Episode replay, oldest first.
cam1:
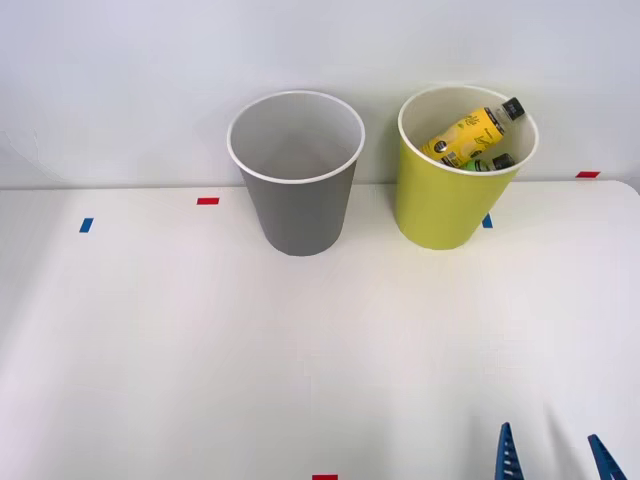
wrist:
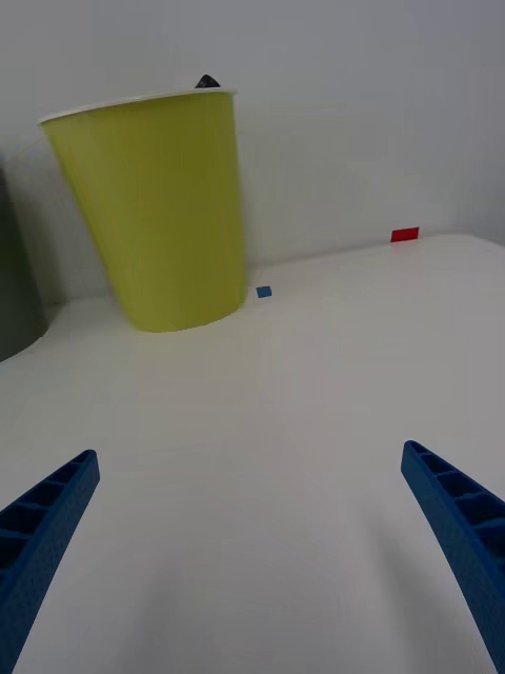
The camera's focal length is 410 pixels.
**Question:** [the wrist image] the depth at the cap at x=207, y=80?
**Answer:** 449 millimetres

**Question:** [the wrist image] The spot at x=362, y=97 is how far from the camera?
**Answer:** 539 millimetres

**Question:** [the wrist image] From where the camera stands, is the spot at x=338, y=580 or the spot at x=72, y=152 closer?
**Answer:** the spot at x=338, y=580

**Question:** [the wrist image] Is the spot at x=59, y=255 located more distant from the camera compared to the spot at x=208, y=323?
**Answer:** yes

